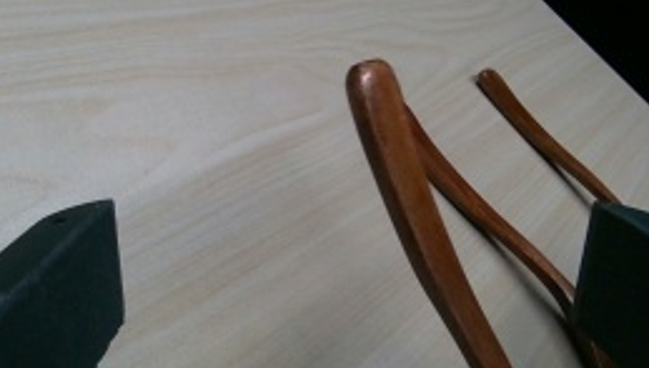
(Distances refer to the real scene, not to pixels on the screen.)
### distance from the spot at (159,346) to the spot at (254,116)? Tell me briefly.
I'd say 9.5 cm.

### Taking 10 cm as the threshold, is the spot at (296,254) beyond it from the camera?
Yep.

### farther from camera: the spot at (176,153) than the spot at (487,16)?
Nope.

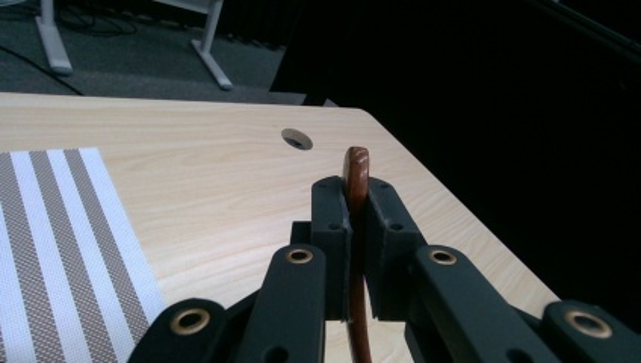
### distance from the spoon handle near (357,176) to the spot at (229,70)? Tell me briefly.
I'd say 212.9 cm.

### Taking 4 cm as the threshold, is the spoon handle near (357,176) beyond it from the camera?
Yep.

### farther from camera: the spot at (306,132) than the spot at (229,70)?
Nope.

